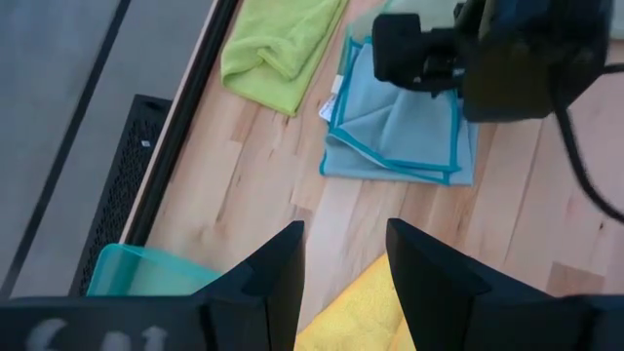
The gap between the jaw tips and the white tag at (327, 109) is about 31.8cm.
